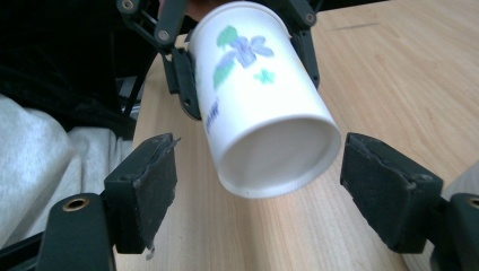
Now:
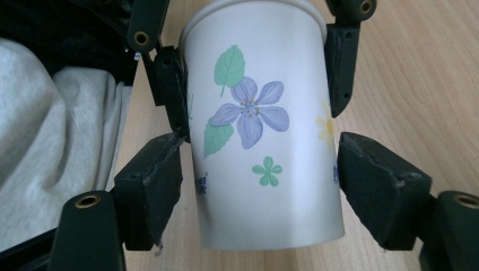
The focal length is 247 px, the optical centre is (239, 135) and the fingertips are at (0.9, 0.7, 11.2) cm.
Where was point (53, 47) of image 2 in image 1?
[69, 113]
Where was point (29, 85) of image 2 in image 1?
[56, 144]
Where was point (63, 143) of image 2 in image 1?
[80, 190]
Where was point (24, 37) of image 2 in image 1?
[48, 107]
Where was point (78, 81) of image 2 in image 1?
[88, 139]
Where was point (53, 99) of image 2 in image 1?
[73, 155]
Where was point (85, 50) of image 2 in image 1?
[93, 113]
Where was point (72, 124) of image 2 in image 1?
[85, 174]
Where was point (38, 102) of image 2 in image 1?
[63, 157]
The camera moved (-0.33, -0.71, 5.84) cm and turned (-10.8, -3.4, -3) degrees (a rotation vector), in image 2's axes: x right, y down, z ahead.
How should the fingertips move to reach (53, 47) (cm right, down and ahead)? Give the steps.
Match in image 1: (69, 113)
Lens distortion: small
Corrected for the turn = (69, 113) rotated by (10.8, 3.4, 3) degrees = (86, 58)
Disparity in x = 86 - 53 = 33 px
Pixels from centre = 86 - 239 = -153 px
Depth = (focal length × move right - pixels from centre × move ahead) / disparity = (247 × (-0.33) - (-153) × 5.84) / 33 = (-81.51 - (-893.52)) / 33 = 812.01 / 33 = 24.6 cm
Right of the camera ≈ -18.7 cm
Down from the camera ≈ -8.8 cm
From the fingertips = (right, down, depth) - fingertips = (-18.7, -8.8, 24.6) - (0.9, 0.7, 11.2) = (-19.6, -9.5, 13.4) cm
Between the fingers? no
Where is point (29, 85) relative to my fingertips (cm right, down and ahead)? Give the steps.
Match in image 1: (56, 144)
Lens distortion: small
Corrected for the turn = (56, 144) rotated by (10.8, 3.4, 3) degrees = (76, 89)
Disparity in x = 76 - 29 = 47 px
Pixels from centre = 76 - 239 = -163 px
Depth = (focal length × move right - pixels from centre × move ahead) / disparity = (247 × (-0.33) - (-163) × 5.84) / 47 = (-81.51 - (-951.92)) / 47 = 870.41 / 47 = 18.5 cm
Right of the camera ≈ -15.9 cm
Down from the camera ≈ -3.8 cm
From the fingertips = (right, down, depth) - fingertips = (-15.9, -3.8, 18.5) - (0.9, 0.7, 11.2) = (-16.8, -4.5, 7.3) cm
Between the fingers? no
